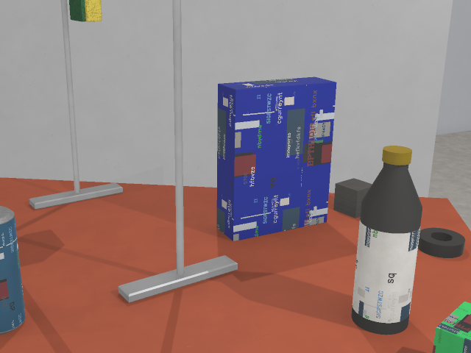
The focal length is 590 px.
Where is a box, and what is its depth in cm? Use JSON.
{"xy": [274, 155], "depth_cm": 88.1}
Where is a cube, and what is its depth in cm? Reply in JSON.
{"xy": [350, 196], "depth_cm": 98.6}
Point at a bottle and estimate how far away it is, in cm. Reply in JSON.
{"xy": [387, 247], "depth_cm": 63.0}
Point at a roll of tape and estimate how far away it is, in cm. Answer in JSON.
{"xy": [441, 243], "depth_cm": 85.3}
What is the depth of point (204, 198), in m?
1.063
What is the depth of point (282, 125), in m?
0.873
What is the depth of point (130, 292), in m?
0.718
